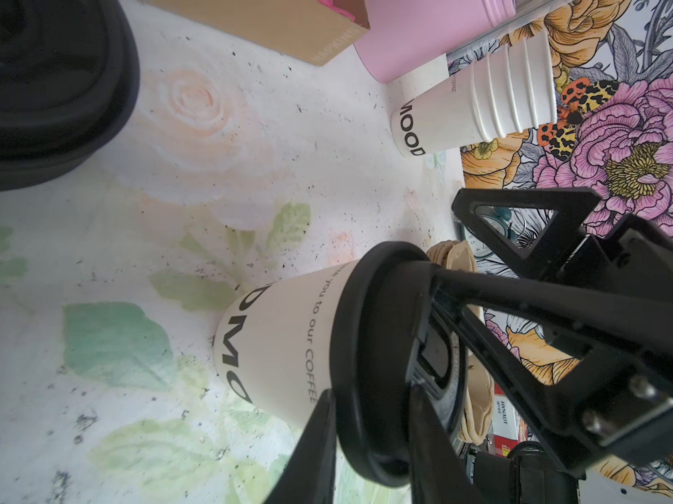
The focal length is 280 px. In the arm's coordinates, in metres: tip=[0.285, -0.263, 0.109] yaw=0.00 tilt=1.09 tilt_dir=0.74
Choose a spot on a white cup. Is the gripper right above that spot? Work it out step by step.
White cup: pixel (285, 342)
Going straight down, the gripper lands at: (241, 371)
Offset right in the image ≈ -0.010 m (as if seen from straight overhead; perspective puts the point's pixel right of the landing spot)
Offset up in the image ≈ 0.017 m
Image right, in the arm's axes = (cos(yaw), sin(yaw)) = (cos(0.00), sin(0.00)) = (1.000, 0.000)
Image up, in the arm's axes = (-sin(yaw), cos(yaw)) = (0.000, 1.000)
Move = offset right × image right + offset up × image up = -0.010 × (1.000, 0.000) + 0.017 × (0.000, 1.000) = (-0.010, 0.017) m
Goal = tip + move = (0.285, -0.263) + (-0.010, 0.017) = (0.275, -0.246) m
Length of the move = √((-0.010)² + 0.017²) = 0.01972 m
Lined up (within 0.02 m)? 0.01972 < 0.02, so yes
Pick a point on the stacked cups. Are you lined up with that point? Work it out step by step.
Stacked cups: pixel (473, 114)
Going straight down, the gripper lands at: (241, 371)
Offset right in the image ≈ 0.211 m
Offset up in the image ≈ 0.218 m
Image right, in the arm's axes = (cos(yaw), sin(yaw)) = (cos(0.00), sin(0.00)) = (1.000, 0.000)
Image up, in the arm's axes = (-sin(yaw), cos(yaw)) = (0.000, 1.000)
Move = offset right × image right + offset up × image up = 0.211 × (1.000, 0.000) + 0.218 × (0.000, 1.000) = (0.211, 0.218) m
Goal = tip + move = (0.285, -0.263) + (0.211, 0.218) = (0.496, -0.045) m
Length of the move = √(0.211² + 0.218²) = 0.303 m
Lined up (within 0.02 m)? 0.303 ≥ 0.02, so no
